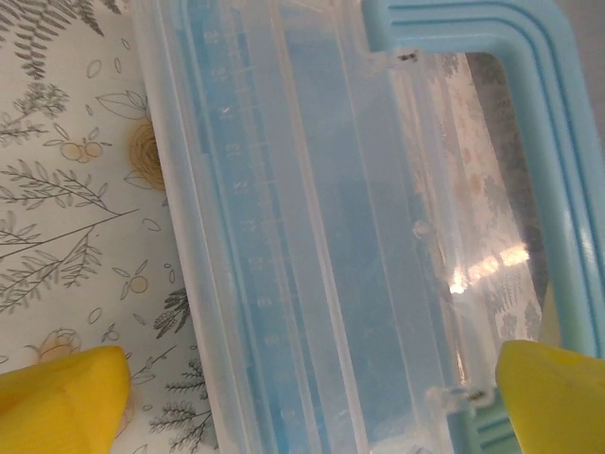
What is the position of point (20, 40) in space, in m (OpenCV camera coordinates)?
(-0.141, -0.093, 0.181)

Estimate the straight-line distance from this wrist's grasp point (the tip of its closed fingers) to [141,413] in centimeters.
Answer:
14.7

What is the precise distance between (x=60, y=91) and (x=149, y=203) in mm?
72

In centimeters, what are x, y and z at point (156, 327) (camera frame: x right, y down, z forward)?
(-8.3, 5.5, 20.3)

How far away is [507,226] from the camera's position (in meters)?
0.526

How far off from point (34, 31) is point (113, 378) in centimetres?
19.0

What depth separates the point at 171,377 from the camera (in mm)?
205

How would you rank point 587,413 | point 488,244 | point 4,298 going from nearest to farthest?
point 587,413, point 4,298, point 488,244

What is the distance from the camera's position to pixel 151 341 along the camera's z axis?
201 millimetres

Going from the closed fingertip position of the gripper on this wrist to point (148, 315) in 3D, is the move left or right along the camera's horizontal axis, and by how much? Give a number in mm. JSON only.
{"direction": "left", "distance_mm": 88}

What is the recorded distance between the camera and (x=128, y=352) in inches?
7.58

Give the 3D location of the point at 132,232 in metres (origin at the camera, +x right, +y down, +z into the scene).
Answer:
(-0.095, 0.003, 0.202)

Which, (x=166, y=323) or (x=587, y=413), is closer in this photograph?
(x=587, y=413)

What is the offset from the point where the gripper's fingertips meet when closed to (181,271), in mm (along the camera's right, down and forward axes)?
(-75, -8, 123)

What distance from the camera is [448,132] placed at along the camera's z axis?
453mm

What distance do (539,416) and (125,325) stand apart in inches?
7.32

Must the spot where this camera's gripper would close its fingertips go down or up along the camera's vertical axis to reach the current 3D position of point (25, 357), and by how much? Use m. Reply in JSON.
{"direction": "down", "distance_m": 0.025}

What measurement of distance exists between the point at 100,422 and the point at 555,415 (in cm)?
10.1

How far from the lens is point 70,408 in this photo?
76 mm

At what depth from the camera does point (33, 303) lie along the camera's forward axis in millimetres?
170

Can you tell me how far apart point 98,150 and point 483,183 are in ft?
1.524

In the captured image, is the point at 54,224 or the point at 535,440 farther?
the point at 54,224

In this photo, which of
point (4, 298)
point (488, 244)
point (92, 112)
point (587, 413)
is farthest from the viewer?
point (488, 244)

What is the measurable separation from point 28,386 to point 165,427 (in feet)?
0.483

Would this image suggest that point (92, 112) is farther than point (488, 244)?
No

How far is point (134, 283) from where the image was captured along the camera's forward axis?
0.654 ft

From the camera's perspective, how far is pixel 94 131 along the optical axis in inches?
7.74
